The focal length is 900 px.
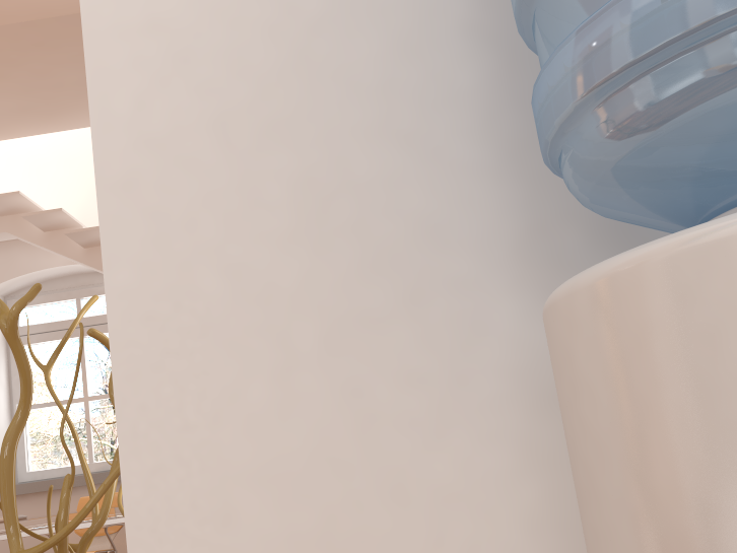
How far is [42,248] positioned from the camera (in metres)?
6.88

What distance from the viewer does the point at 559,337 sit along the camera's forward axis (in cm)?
52

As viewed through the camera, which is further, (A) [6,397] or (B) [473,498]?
(A) [6,397]

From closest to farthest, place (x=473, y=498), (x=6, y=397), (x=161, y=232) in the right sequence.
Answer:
(x=473, y=498) < (x=161, y=232) < (x=6, y=397)

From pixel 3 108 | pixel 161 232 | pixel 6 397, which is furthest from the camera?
pixel 6 397

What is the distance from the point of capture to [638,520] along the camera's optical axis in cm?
45

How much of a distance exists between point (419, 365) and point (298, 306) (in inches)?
4.7

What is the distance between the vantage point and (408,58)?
2.77 ft

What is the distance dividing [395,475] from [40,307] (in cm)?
939

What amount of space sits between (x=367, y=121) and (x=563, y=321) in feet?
1.25

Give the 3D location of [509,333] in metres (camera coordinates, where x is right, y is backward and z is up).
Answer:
(0.12, -0.79, -0.05)

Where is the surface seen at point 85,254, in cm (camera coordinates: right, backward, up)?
(-214, -672, 17)

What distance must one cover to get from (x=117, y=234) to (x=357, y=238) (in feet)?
0.73

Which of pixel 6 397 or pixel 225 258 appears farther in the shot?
pixel 6 397

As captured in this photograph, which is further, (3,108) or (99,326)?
(99,326)

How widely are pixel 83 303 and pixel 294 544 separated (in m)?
9.21

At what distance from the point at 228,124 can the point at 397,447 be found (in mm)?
334

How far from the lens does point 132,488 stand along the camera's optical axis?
0.77 m

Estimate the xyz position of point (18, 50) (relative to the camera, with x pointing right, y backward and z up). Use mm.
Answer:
(-2025, -5120, 1311)

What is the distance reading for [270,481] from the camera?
2.53 feet

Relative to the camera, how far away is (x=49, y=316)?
31.0ft

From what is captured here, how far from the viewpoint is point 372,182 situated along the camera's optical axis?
822 millimetres

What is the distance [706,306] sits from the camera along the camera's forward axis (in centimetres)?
41
